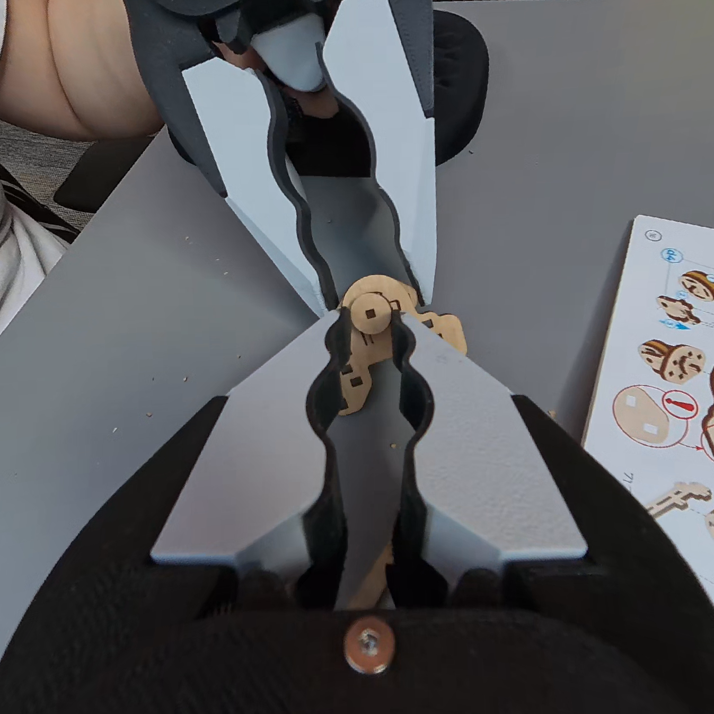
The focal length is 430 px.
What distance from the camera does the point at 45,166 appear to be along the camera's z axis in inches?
60.68

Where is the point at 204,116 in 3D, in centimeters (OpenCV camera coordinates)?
(-5.1, -8.1, 14.5)

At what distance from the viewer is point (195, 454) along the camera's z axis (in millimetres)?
83

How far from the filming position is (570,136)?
0.209 metres

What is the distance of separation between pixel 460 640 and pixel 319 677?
0.055ft

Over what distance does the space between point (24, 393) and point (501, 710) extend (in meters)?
0.232

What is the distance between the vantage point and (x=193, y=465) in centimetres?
8.0

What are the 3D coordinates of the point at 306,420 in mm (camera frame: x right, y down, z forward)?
(-10, 13, 89)

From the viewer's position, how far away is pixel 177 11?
13.3 centimetres

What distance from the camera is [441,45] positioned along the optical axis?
9.12 inches

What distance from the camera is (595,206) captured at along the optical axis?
0.188 metres

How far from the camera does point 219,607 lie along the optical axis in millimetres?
62

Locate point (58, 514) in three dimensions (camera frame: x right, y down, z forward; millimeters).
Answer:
(-116, 61, 174)

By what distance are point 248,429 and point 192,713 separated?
47 mm

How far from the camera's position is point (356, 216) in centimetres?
21.3
